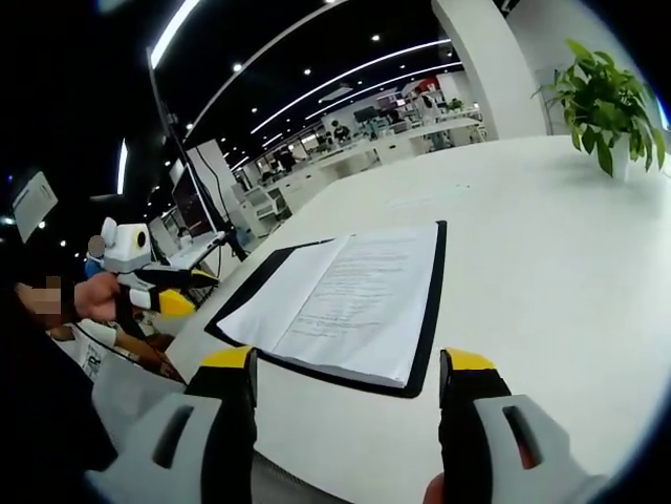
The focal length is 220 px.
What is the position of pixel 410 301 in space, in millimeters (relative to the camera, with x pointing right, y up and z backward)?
(79, -53, -252)

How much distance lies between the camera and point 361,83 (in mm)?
4749

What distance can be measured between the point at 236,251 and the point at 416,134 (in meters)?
2.160

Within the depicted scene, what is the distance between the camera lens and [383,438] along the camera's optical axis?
14.0 cm

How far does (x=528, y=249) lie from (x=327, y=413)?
321 millimetres

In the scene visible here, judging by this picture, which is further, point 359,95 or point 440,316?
point 359,95

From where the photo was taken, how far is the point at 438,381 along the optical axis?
6.50 inches

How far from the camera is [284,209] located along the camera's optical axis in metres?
3.316

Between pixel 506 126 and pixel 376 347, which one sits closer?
pixel 376 347

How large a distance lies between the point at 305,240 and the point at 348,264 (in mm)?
253

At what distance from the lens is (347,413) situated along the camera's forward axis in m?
0.174

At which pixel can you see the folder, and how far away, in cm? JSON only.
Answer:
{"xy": [429, 315], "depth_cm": 23.1}

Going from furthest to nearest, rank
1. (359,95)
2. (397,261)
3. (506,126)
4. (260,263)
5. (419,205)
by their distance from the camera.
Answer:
(359,95) > (506,126) > (260,263) > (419,205) > (397,261)

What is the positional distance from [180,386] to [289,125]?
20.412 ft

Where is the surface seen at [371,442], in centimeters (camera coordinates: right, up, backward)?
(2.4, -15.8, -14.0)

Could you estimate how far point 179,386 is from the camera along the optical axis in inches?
10.75

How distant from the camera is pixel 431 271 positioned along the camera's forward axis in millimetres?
284

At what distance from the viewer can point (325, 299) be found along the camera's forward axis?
32.7 cm
